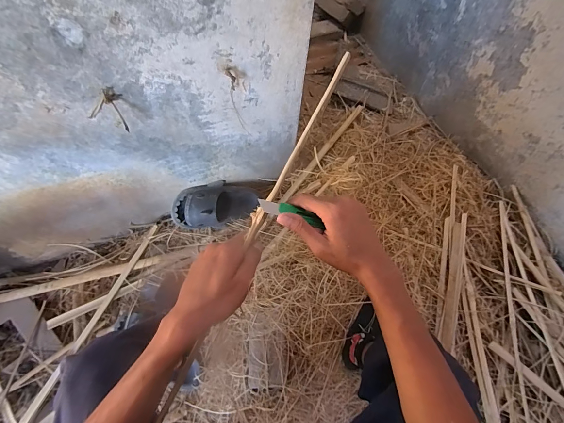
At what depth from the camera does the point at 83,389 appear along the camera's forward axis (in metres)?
0.391

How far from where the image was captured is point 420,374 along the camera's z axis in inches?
13.97

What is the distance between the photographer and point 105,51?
526 millimetres

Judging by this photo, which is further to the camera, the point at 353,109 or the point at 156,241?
the point at 353,109

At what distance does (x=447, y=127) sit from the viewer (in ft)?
4.018

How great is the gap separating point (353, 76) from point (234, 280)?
4.019ft

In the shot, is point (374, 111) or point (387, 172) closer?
point (387, 172)

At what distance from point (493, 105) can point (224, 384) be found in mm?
1198

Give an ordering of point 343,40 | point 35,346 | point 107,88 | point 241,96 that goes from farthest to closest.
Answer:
point 343,40
point 35,346
point 241,96
point 107,88

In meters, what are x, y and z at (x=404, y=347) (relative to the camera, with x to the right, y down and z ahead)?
(0.144, 0.159, 0.363)

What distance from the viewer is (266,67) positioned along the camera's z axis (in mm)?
677

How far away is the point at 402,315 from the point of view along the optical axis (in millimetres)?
366

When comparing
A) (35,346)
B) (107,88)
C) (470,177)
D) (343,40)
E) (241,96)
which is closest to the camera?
(107,88)

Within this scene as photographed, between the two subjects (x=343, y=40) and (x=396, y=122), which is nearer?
(x=396, y=122)

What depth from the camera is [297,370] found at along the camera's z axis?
2.746 ft

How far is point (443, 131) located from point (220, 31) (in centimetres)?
101.8

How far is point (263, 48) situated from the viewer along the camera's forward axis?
2.084ft

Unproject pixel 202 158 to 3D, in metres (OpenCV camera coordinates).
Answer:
(-0.220, -0.146, 0.856)

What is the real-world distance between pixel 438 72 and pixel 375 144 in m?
0.380

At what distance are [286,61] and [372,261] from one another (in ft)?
1.666

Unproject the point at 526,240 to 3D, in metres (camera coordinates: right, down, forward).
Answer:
(0.766, 0.091, 0.967)

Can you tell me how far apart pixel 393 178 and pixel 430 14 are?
2.104 feet

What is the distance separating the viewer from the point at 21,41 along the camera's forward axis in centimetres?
46.9
